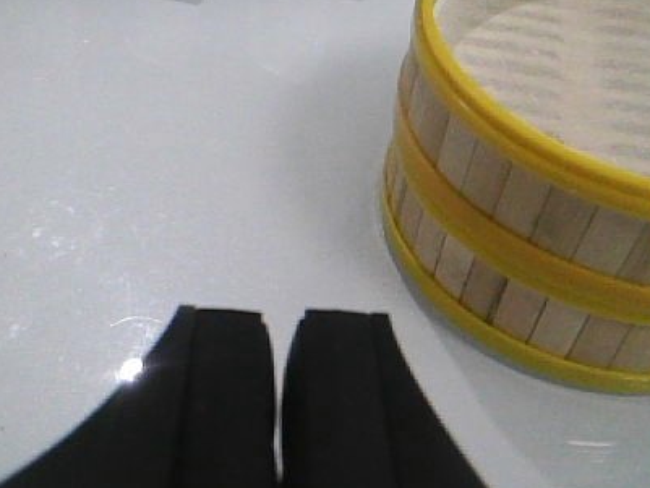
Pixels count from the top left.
Q: Taking 700 mm as the threshold, is point 500,119 beyond it from the camera? Reply YES or NO.
A: NO
Q: Using depth, how far is point 500,119 from point 341,124? A rough figure will do.
A: 193 mm
Q: Is point 378,88 nearer to the point the photo was taken from than point 422,149? Reply YES or NO.
A: NO
Q: Can you estimate how far point 561,428 is from point 156,180? A rough figure will do.
A: 246 mm
Q: Guess how far point 156,180 is from the lens. A rough figure will do.
A: 448 mm
Q: Please verify whether the lens is less than 200 mm from point 561,428. Reply YES or NO.
A: NO
